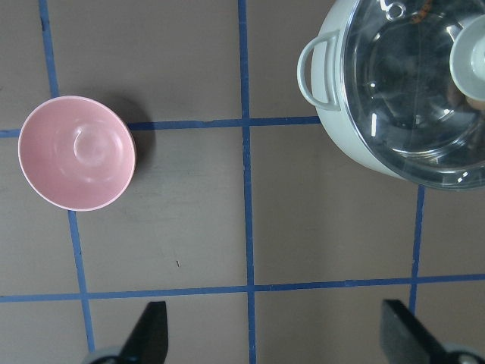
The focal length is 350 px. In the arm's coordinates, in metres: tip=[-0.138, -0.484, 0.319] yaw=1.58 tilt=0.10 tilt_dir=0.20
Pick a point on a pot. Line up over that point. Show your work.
Pot: at (337, 136)
Where the gripper would land: (249, 178)
Gap right in the image: about 0.095 m
Gap up in the image: about 0.061 m
Image right, in the arm's axes = (cos(yaw), sin(yaw)) = (cos(1.58), sin(1.58)) = (-0.009, 1.000)
Image up, in the arm's axes = (-sin(yaw), cos(yaw)) = (-1.000, -0.009)
Move = gap right * image right + gap up * image up = 0.095 * (-0.009, 1.000) + 0.061 * (-1.000, -0.009) = (-0.062, 0.094) m
Goal = tip + move = (-0.138, -0.484) + (-0.062, 0.094) = (-0.200, -0.390) m
Distance to move = sqrt((-0.062)^2 + 0.094^2) = 0.113 m
Already lined up (within 0.02 m)? 0.113 >= 0.02, so no
